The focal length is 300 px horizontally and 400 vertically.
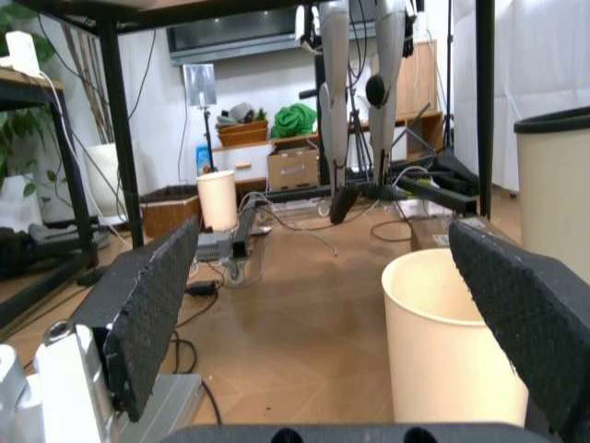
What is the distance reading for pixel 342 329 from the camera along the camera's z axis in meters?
0.882

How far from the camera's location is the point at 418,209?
1.637 m

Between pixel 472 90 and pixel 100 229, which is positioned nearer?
pixel 472 90

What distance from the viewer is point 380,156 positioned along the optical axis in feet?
4.093

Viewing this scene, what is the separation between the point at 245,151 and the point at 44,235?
130.8 cm

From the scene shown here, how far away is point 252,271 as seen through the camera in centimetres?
132.9

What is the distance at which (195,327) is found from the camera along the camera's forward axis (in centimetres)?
100.1

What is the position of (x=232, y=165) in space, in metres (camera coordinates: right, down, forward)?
(-0.473, -0.326, 2.289)

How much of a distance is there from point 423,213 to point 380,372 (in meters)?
1.074

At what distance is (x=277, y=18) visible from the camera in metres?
2.304

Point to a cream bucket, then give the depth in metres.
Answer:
[452,341], 0.389 metres

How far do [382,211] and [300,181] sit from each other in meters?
0.587

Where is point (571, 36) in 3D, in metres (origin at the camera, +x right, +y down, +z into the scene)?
(1.142, -0.575, 1.235)

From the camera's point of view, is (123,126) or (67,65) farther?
(67,65)

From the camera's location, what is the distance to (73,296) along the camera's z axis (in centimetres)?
132.8

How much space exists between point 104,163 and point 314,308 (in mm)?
1897

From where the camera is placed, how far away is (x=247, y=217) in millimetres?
1474

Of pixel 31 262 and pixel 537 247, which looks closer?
pixel 537 247
